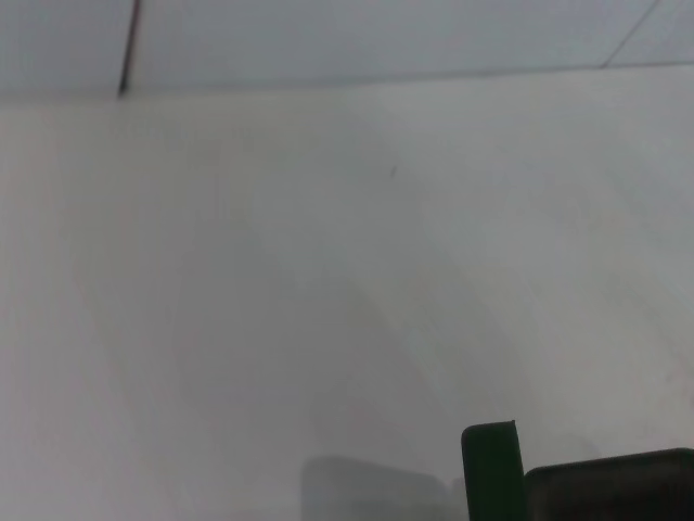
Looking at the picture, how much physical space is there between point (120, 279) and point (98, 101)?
122 millimetres

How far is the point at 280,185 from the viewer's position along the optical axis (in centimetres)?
37.0

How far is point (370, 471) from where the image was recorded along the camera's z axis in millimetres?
295

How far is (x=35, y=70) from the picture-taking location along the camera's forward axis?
343 millimetres

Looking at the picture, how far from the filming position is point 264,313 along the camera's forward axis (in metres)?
0.327

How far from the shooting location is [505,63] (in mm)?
482

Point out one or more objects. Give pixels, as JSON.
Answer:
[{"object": "case", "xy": [490, 473]}]

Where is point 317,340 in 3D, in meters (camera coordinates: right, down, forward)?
(-0.011, 0.038, 0.324)

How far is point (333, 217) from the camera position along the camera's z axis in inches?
14.33

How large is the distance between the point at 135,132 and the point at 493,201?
21.2cm

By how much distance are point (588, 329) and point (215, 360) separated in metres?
0.203

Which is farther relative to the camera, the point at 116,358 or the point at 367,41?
the point at 367,41

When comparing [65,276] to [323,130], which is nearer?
[65,276]

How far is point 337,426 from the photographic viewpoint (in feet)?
0.989

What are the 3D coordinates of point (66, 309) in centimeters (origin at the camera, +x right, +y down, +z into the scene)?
(-12.3, 2.1, 30.1)

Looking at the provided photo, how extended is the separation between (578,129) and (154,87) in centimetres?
29.3

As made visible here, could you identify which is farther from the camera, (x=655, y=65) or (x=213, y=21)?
(x=655, y=65)

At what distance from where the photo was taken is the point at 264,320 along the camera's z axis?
0.324m
